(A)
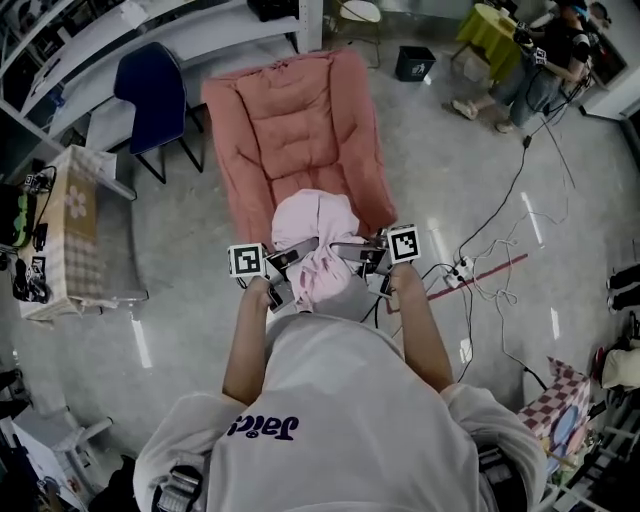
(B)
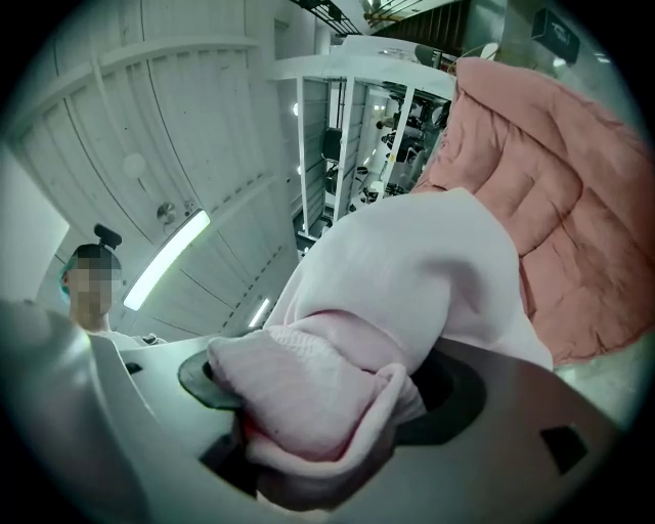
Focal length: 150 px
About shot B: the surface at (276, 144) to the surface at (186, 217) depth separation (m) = 0.8
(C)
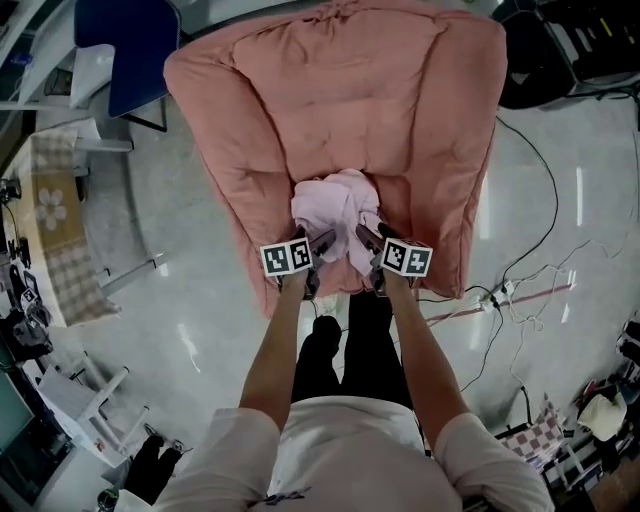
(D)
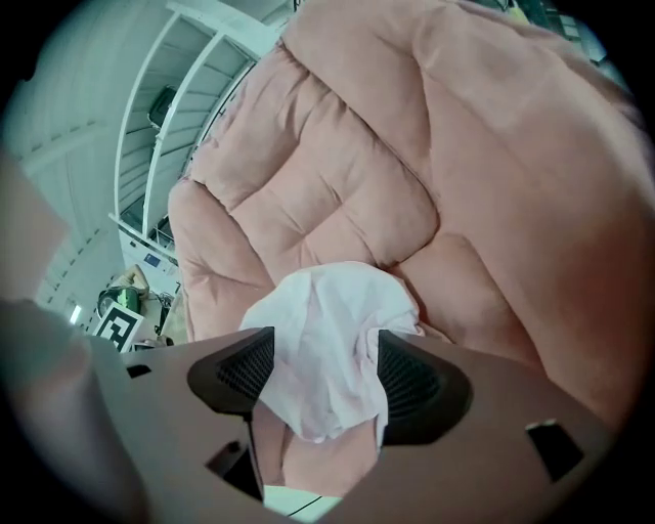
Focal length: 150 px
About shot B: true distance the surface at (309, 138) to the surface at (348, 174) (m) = 0.6
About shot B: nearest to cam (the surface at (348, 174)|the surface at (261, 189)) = surface at (348, 174)
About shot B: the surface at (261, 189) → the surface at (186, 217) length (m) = 1.2
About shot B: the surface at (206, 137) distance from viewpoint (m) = 1.2
